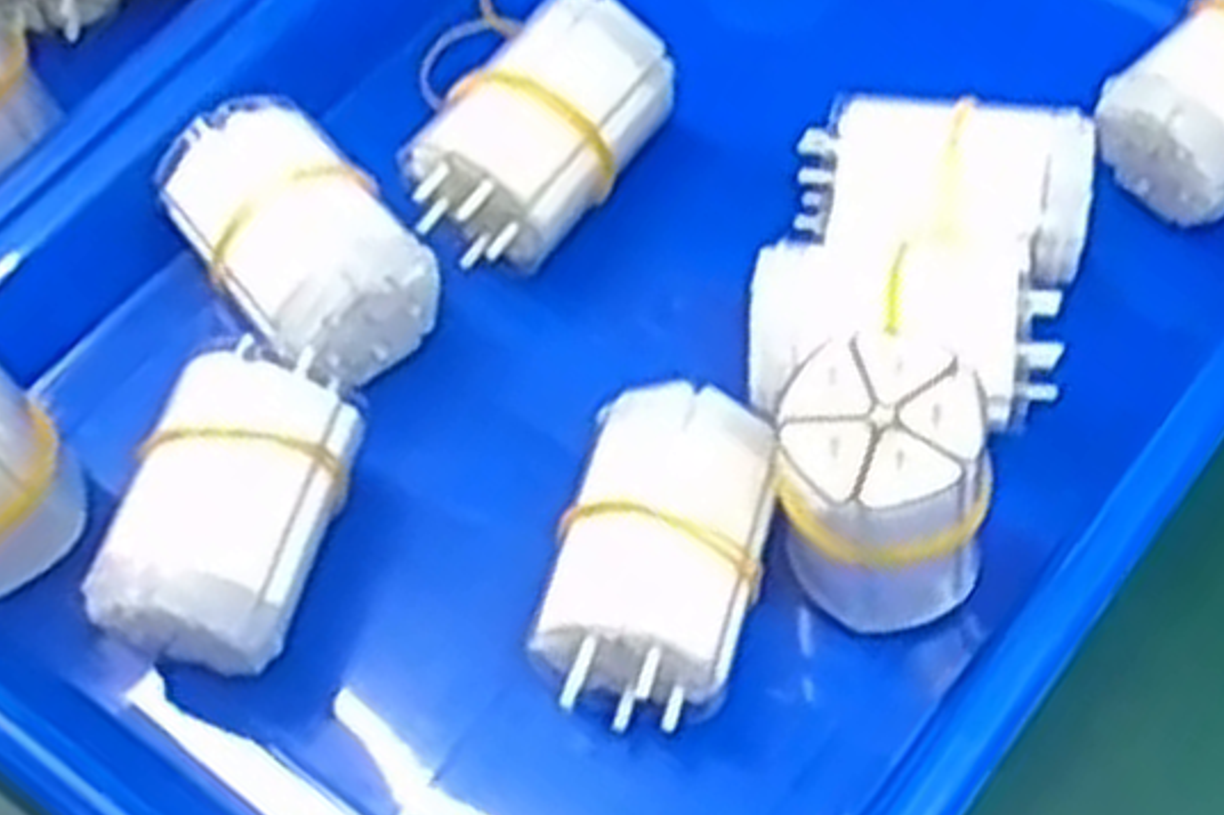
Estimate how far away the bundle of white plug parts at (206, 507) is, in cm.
36.6
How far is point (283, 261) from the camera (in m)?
0.379
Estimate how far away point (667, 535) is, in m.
0.344
